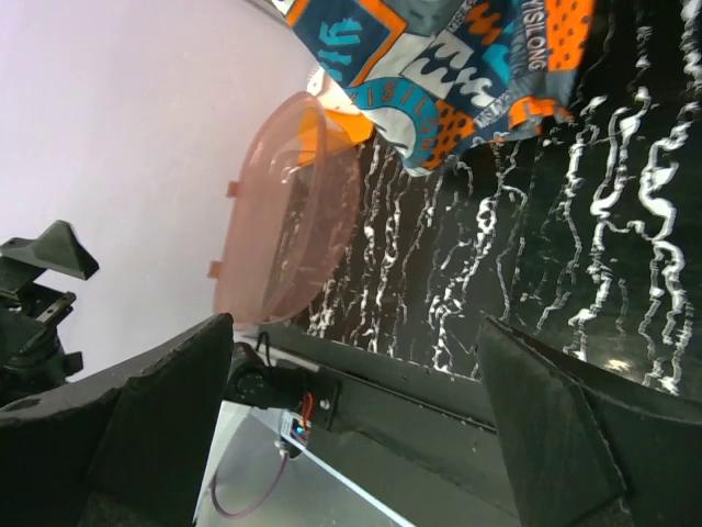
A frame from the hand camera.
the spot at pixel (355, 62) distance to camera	38.9 centimetres
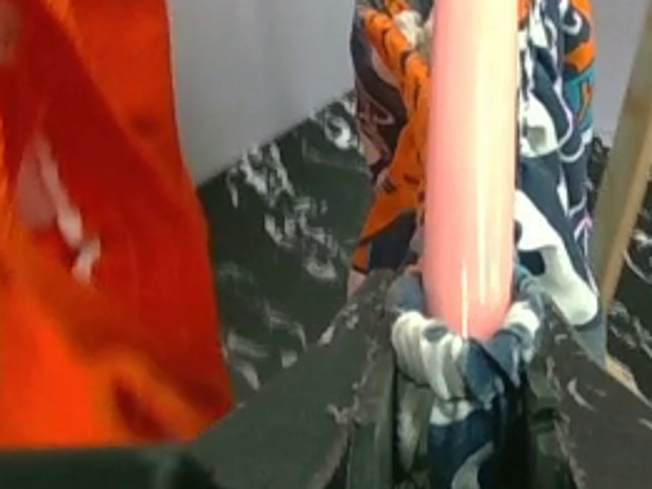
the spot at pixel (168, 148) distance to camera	43.9 centimetres
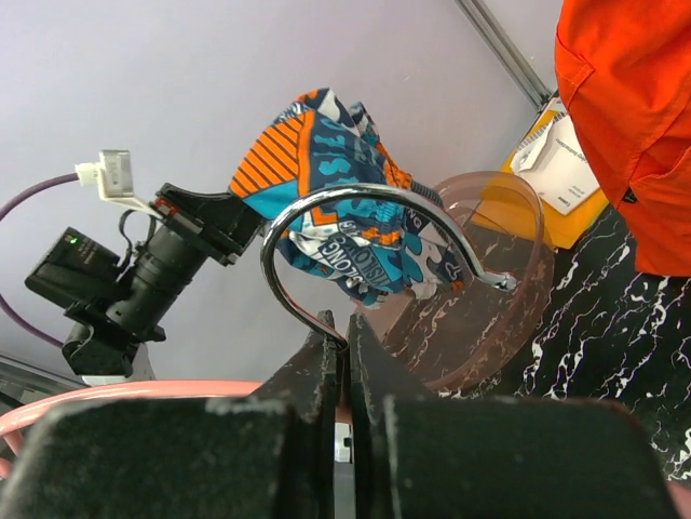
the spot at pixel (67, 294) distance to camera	38.1 centimetres
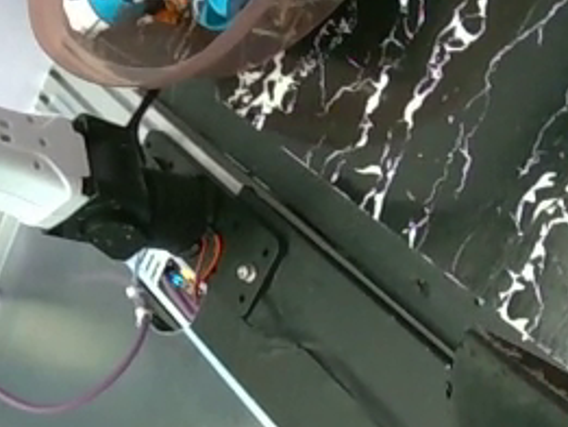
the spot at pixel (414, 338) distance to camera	54.2 centimetres
